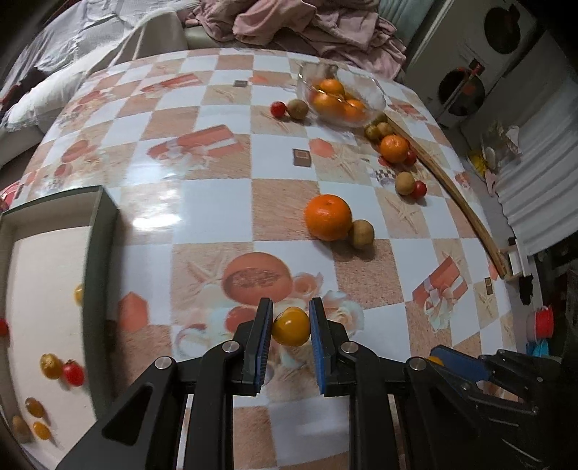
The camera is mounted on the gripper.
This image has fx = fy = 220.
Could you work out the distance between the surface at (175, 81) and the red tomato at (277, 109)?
~19.4 cm
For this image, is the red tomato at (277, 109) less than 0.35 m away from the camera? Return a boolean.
true
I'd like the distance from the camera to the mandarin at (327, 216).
The camera is 16.6 cm from the mandarin at (327, 216).
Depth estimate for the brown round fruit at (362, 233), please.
Depth: 17.9 cm.
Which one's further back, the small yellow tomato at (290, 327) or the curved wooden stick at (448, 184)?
The farther one is the curved wooden stick.
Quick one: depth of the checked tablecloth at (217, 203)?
Looks like 18.2 cm.
